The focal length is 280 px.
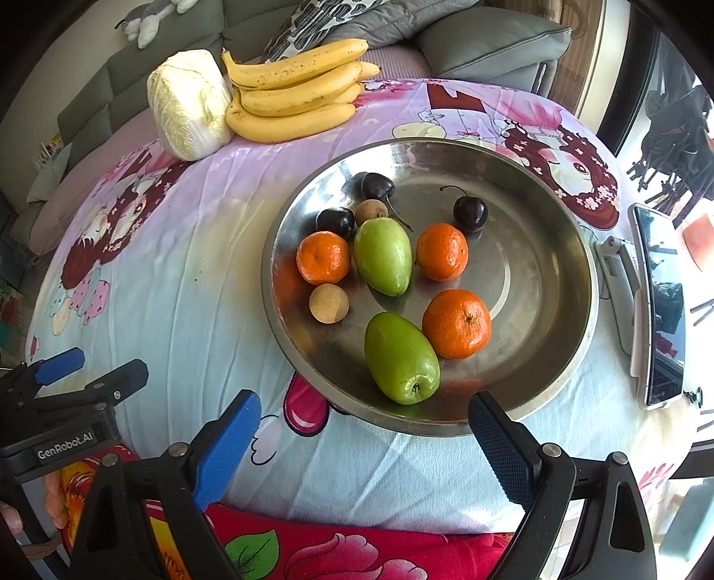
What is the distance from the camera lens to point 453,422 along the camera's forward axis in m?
0.121

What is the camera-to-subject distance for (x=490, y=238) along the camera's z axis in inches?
7.58

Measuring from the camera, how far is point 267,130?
26.5cm

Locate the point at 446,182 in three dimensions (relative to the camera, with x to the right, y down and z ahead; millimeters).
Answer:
(75, -116, 213)

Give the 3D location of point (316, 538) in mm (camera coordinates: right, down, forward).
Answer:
(-26, 126, 115)

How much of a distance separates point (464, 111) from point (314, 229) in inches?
10.83

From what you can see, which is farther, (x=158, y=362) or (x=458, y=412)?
(x=158, y=362)

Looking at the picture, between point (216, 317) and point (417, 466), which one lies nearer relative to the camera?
point (417, 466)

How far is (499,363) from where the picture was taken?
0.155 metres

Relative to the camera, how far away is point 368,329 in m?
0.157

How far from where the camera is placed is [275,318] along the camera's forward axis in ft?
0.507

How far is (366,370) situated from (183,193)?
0.310 metres

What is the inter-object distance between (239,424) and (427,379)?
3.50 inches

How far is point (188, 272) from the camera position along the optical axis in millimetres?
213

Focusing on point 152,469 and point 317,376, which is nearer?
point 152,469

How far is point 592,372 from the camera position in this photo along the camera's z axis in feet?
0.451

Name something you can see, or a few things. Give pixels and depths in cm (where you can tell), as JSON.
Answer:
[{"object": "pale cabbage", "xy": [187, 105]}, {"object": "table", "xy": [187, 286], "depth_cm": 20.7}, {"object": "phone", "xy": [660, 304]}, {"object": "steel bowl", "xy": [558, 250], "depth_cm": 16.7}]

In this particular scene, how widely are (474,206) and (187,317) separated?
0.797ft
